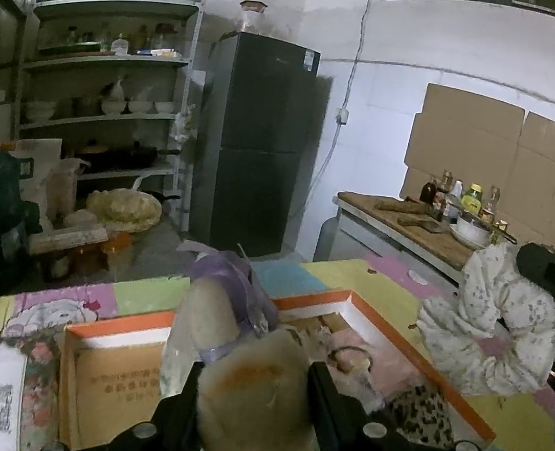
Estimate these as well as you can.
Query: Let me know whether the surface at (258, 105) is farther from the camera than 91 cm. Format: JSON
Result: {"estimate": true}
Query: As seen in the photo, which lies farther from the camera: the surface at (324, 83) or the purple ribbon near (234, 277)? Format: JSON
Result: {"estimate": "surface at (324, 83)"}
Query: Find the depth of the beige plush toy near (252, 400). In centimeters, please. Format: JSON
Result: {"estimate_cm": 8.4}
